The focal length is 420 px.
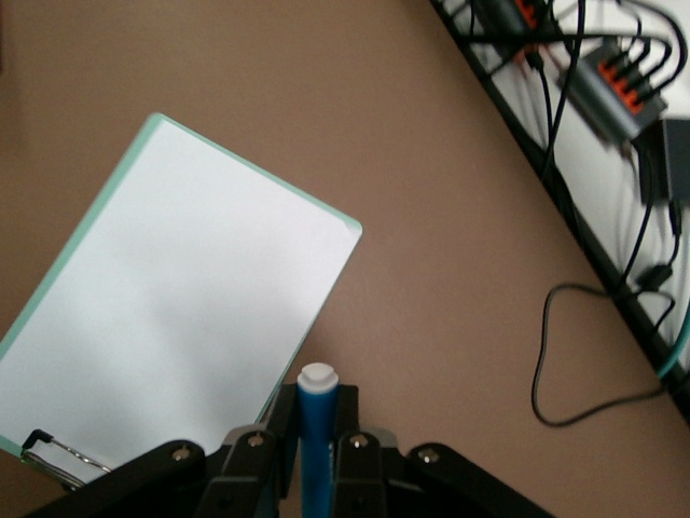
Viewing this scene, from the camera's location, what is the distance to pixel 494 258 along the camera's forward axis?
39.3cm

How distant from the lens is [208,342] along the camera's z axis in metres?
0.360

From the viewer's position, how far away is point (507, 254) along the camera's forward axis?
0.395 m

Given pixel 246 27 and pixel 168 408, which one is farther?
pixel 246 27

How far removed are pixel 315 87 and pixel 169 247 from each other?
0.202 metres

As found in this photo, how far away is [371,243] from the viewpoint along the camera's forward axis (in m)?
0.385

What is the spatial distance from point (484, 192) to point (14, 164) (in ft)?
1.408

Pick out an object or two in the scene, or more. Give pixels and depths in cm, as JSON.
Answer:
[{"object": "marker", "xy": [315, 437], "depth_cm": 15.2}, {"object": "clipboard", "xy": [178, 292], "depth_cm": 36.3}]

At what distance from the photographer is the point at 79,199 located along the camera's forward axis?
1.207 feet

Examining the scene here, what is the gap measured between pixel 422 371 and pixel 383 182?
177 mm

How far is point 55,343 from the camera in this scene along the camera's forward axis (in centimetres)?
35.0

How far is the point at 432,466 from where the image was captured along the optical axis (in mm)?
104

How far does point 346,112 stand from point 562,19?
246mm

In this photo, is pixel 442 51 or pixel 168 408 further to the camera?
pixel 442 51

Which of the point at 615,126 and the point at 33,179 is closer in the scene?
the point at 33,179

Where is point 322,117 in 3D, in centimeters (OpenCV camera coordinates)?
(-2.3, -13.7, 39.6)

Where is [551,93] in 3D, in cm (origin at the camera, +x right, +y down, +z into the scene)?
(20.7, -17.0, 42.0)

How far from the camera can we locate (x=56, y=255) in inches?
14.19
